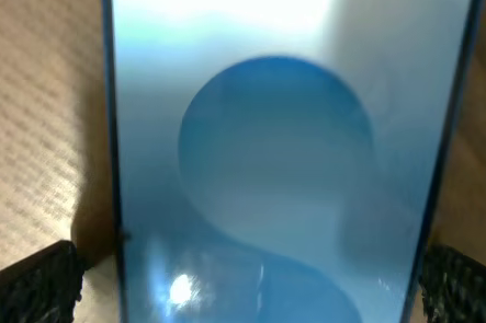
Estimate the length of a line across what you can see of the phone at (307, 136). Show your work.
Physical span: about 8.4 cm
Edges: (110, 136), (449, 136)
Apparent span = 449 - 110 = 339 px
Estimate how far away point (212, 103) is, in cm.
8.5
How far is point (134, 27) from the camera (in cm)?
8.1
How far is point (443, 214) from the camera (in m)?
0.093
